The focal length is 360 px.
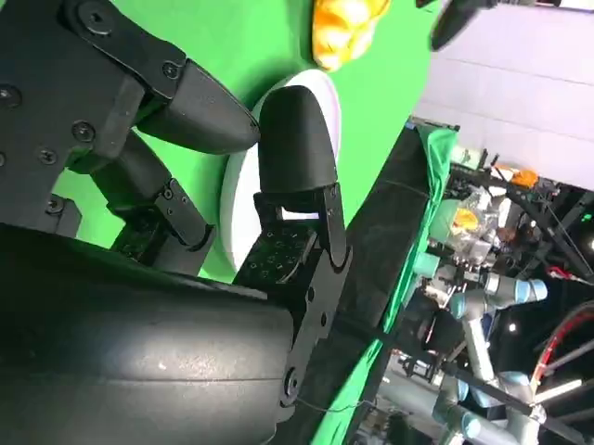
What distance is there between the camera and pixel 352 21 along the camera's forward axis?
273 mm

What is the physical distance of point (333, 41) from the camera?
281 mm

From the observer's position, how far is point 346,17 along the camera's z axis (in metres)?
0.27

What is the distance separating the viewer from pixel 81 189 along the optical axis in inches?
6.40

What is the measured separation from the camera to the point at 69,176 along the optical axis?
15.7 cm
